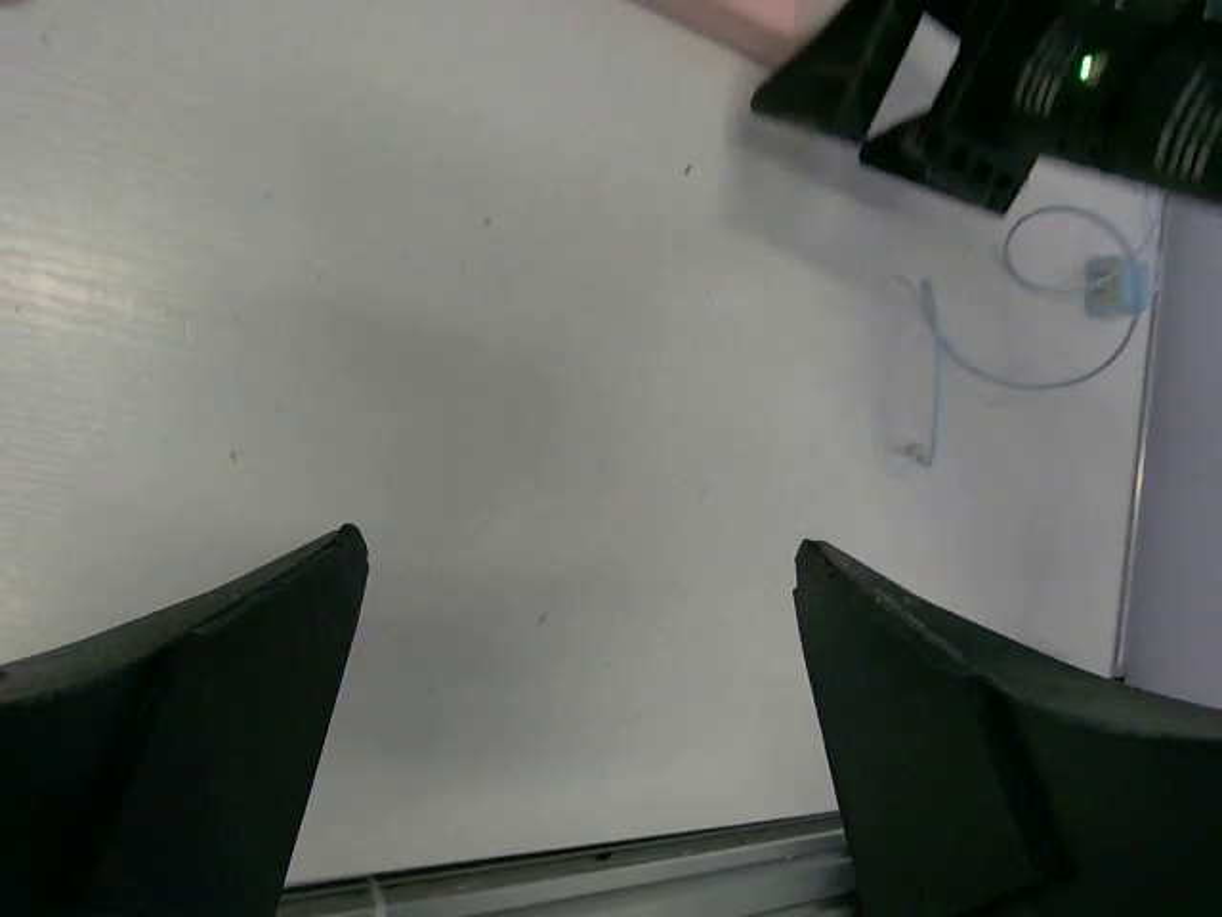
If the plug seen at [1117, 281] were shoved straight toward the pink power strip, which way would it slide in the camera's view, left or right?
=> Left.
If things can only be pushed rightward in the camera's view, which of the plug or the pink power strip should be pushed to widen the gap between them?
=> The plug.
